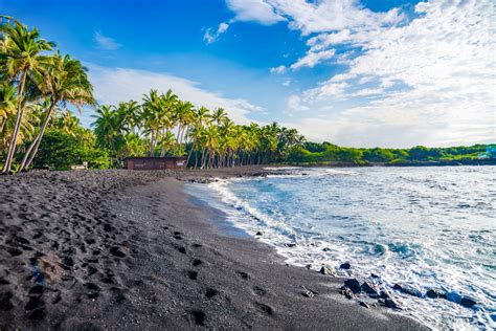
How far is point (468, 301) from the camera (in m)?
4.758
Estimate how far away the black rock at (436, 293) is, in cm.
502.3
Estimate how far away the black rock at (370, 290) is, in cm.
501.0
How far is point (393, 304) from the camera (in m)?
4.531
